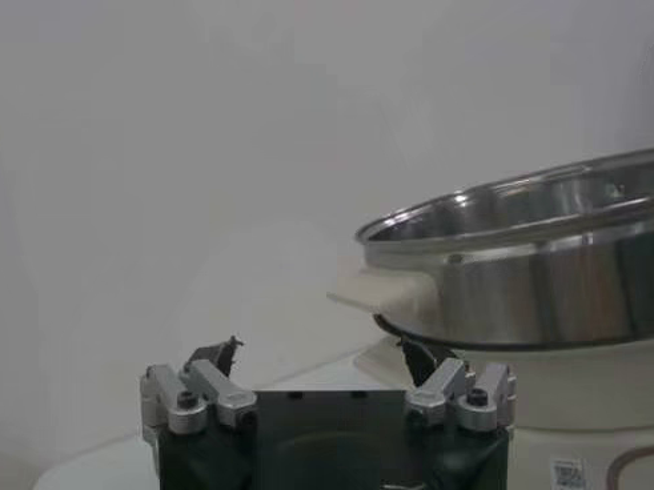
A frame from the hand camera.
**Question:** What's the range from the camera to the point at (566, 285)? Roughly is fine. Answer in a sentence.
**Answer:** Looking through the camera, the point at (566, 285) is about 236 millimetres away.

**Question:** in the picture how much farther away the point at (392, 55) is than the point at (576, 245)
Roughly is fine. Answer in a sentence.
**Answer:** The point at (392, 55) is more remote from the camera than the point at (576, 245) by 441 millimetres.

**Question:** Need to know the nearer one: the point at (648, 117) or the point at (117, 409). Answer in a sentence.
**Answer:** Between the point at (648, 117) and the point at (117, 409), the lens is nearest to the point at (117, 409).

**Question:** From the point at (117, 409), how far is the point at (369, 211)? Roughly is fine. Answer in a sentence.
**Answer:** Measured point to point, the point at (117, 409) and the point at (369, 211) are 456 millimetres apart.

